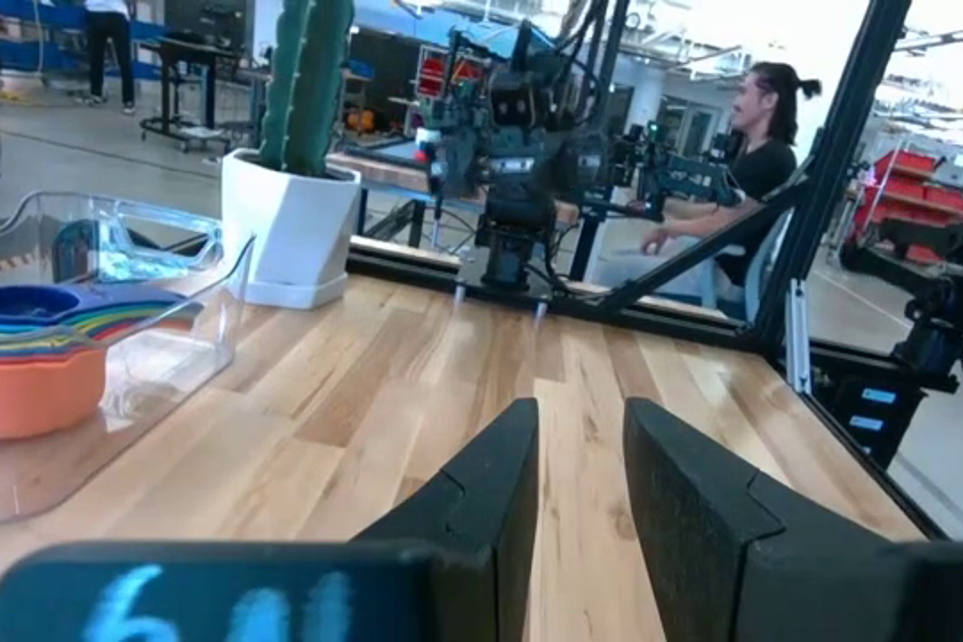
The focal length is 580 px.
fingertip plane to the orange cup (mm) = 197
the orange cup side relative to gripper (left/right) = left
